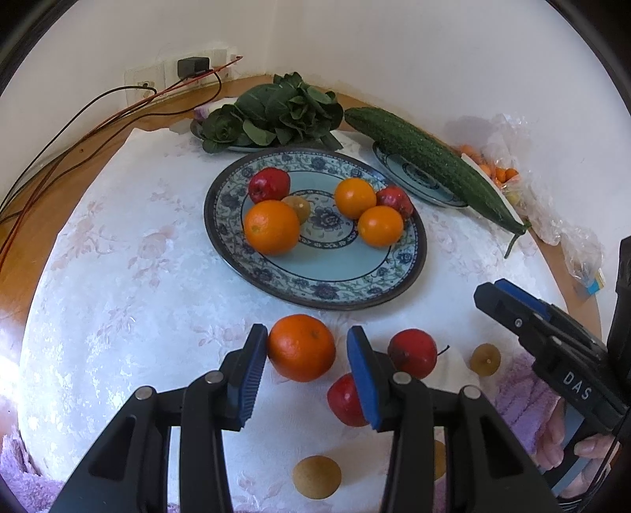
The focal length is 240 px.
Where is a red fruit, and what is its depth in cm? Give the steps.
Pixel: (270, 184)
Endpoints: (248, 187), (290, 181)
Span in the image = √((290 - 248)² + (187 - 181)²) = 42 px
Physical span ≈ 3.1 cm
Depth = focal length × physical span / span in the image = 240 × 3.1 / 42 = 17.7 cm
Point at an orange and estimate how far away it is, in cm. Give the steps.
Pixel: (301, 346)
Endpoints: (267, 348), (335, 348)
Span in the image = 335 - 267 = 68 px
Physical span ≈ 3.2 cm
Depth = focal length × physical span / span in the image = 240 × 3.2 / 68 = 11.3 cm
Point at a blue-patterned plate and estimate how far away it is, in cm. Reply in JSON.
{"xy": [331, 271], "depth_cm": 16.3}
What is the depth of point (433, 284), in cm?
17.9
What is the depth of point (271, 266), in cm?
15.5
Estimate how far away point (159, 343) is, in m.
0.118
